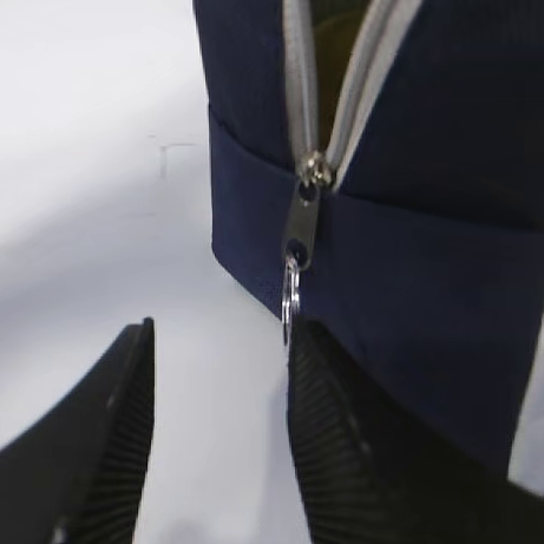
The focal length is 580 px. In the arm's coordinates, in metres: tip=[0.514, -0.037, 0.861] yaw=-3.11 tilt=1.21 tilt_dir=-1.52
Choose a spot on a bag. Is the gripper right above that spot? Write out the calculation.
Bag: pixel (404, 124)
Spot straight below the gripper: (230, 513)
Gap right in the image ≈ 0.039 m
Gap up in the image ≈ 0.028 m
Image right, in the arm's axes = (cos(yaw), sin(yaw)) = (cos(-3.11), sin(-3.11)) = (-1.000, -0.032)
Image up, in the arm's axes = (-sin(yaw), cos(yaw)) = (0.032, -1.000)
Move = gap right × image right + gap up × image up = 0.039 × (-1.000, -0.032) + 0.028 × (0.032, -1.000) = (-0.038, -0.029) m
Target = tip + move = (0.514, -0.037) + (-0.038, -0.029) = (0.476, -0.066) m
Length of the move = √((-0.038)² + (-0.029)²) = 0.048 m
Lined up (within 0.02 m)? 0.048 ≥ 0.02, so no
